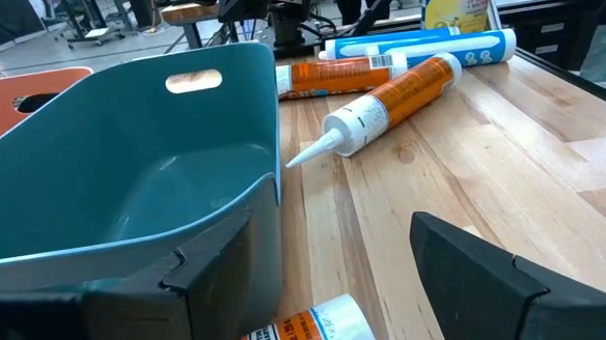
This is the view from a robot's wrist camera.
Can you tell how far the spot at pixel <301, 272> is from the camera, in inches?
Approximately 10.2 inches.
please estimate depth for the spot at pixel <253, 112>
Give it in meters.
Approximately 0.396 meters.
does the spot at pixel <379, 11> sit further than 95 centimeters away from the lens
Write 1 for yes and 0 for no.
0
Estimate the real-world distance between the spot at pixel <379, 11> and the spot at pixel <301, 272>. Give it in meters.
Approximately 0.629 meters.
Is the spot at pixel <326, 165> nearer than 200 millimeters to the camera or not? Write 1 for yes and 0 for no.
0
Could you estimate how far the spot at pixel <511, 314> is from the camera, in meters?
Approximately 0.061 meters.
